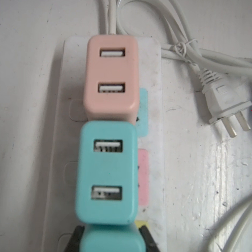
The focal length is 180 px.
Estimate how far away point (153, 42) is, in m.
0.140
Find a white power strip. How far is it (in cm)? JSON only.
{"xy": [153, 141], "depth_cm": 12.3}
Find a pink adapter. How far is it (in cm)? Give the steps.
Pixel: (110, 81)
Edges: (109, 119), (116, 35)
Size in the image = √((116 − 109)² + (119 − 35)²) = 84 px
True size ≈ 4.1 cm
Depth = focal length × true size ÷ size in the image = 180 × 4.1 ÷ 84 = 8.8 cm
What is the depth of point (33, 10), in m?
0.188
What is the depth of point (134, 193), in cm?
7.2
